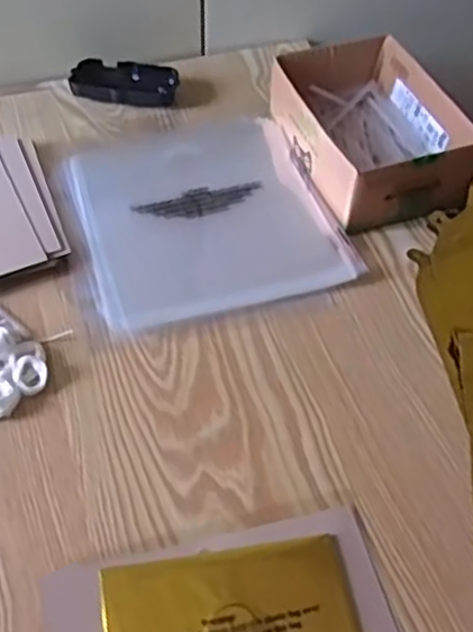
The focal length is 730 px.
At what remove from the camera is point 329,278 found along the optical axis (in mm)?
602

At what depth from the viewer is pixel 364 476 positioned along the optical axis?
49.9 centimetres

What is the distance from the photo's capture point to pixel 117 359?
21.58 inches

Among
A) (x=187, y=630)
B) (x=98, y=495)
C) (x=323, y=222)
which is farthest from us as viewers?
(x=323, y=222)

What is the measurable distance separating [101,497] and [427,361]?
0.846ft

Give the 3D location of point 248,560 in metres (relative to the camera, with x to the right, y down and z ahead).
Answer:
(0.007, 0.147, 0.454)

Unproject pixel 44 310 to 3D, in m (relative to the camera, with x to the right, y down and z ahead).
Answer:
(-0.153, -0.004, 0.577)

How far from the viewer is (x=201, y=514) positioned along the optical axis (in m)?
0.477

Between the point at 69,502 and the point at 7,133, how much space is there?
39.6cm

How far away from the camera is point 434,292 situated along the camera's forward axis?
0.602 metres

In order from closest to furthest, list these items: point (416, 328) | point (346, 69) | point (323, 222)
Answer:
point (416, 328)
point (323, 222)
point (346, 69)

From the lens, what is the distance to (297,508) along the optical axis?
1.582 feet

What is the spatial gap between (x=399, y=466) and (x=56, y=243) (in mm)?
322

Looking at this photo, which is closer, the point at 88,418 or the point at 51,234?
the point at 88,418

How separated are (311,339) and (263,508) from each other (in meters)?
0.144

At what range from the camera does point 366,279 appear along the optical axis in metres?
0.605

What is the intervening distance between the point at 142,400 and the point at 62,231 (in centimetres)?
18.9

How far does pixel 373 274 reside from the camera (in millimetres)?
609

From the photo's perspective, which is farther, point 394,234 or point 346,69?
point 346,69

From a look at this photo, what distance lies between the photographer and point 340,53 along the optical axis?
715 mm

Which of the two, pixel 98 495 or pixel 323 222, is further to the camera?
pixel 323 222

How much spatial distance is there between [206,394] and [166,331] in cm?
6.4

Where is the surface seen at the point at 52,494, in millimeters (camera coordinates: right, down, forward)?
(-121, 116, 483)
